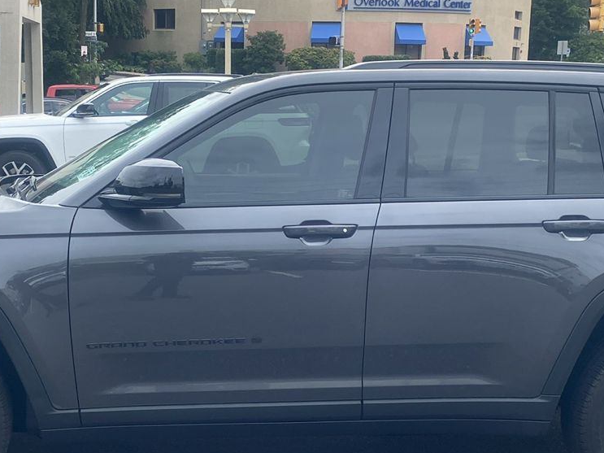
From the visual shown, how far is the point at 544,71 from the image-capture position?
4655mm

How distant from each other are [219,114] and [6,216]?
94cm

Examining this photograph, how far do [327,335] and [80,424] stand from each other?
3.42 feet

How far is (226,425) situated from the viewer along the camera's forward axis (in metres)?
4.30

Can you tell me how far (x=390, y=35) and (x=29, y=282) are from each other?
58970mm

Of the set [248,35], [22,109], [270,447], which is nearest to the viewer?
[270,447]

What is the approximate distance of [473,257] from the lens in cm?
427

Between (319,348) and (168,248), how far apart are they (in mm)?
716

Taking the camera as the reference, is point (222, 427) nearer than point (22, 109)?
Yes

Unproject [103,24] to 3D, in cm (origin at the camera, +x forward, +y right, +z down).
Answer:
(6191, -1136, -1153)

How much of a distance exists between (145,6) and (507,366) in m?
64.1

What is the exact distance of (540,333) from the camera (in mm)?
4325

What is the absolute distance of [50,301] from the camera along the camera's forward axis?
4091 millimetres

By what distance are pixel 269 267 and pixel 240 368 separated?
42 centimetres

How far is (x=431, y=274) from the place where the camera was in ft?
14.0

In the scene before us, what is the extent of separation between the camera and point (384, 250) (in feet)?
13.9

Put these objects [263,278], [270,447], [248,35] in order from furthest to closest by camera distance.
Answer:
[248,35] > [270,447] > [263,278]

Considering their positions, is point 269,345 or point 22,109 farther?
point 22,109

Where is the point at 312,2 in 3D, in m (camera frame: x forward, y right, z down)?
(61.62, 0.58, -12.61)

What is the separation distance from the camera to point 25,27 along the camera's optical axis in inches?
1190

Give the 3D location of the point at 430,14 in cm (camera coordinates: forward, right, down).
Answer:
(6196, 725, -1199)

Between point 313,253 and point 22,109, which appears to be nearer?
point 313,253

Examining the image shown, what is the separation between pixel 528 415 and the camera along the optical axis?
442 cm
